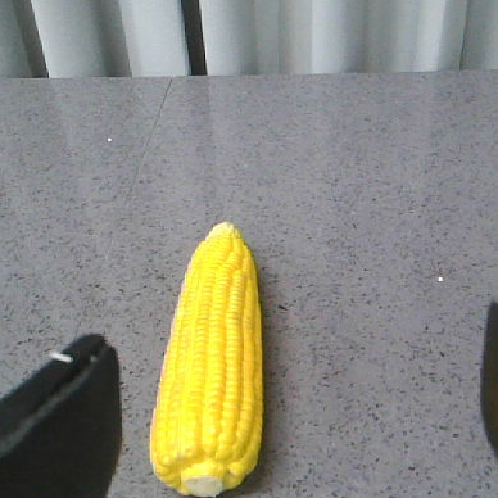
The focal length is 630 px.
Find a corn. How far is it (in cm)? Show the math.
Location: (213, 358)
Edges: (165, 355), (263, 364)
Span in the image = √((263 - 165)² + (364 - 355)²) = 98 px
Real span ≈ 4.9 cm
Depth = focal length × real span / span in the image = 630 × 4.9 / 98 = 31.5 cm
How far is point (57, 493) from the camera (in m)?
0.090
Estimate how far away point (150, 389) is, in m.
0.346
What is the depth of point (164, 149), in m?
0.558
